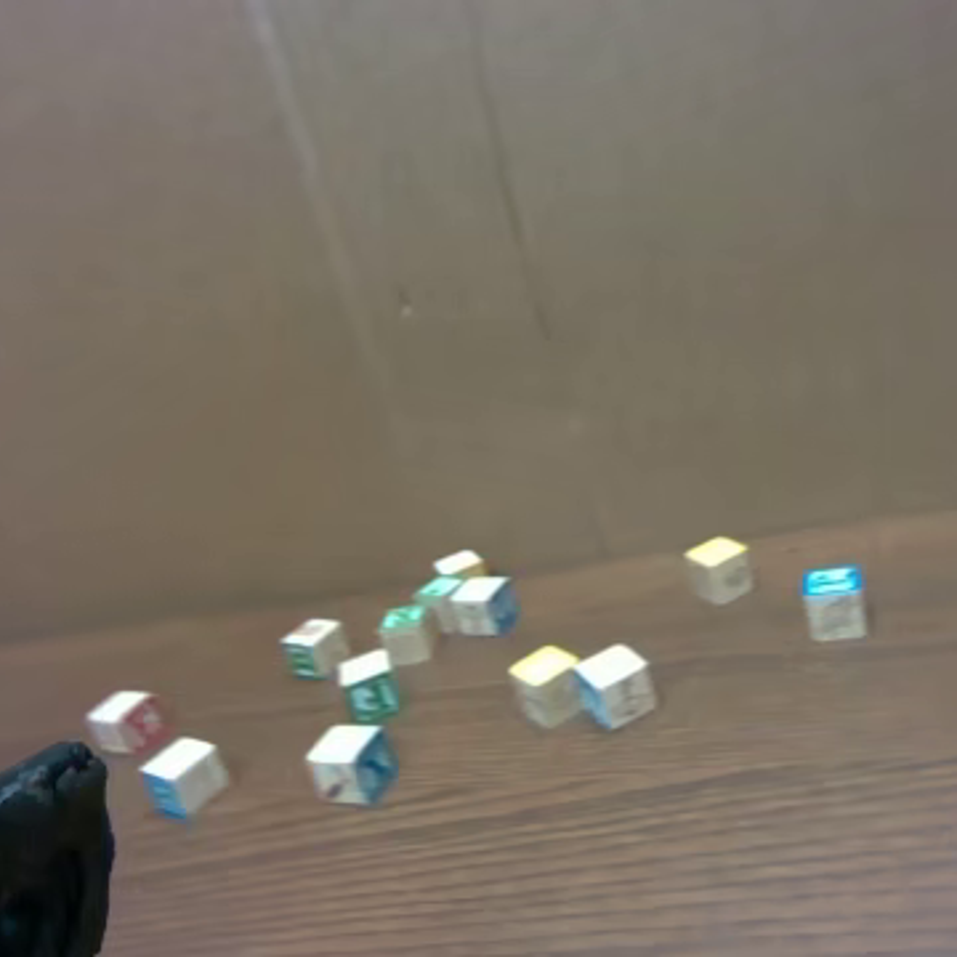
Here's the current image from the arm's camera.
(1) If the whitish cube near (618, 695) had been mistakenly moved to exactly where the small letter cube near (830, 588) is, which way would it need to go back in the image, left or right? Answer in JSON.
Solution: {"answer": "left"}
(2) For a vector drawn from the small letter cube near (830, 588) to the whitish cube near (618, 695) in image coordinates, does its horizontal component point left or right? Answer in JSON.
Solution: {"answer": "left"}
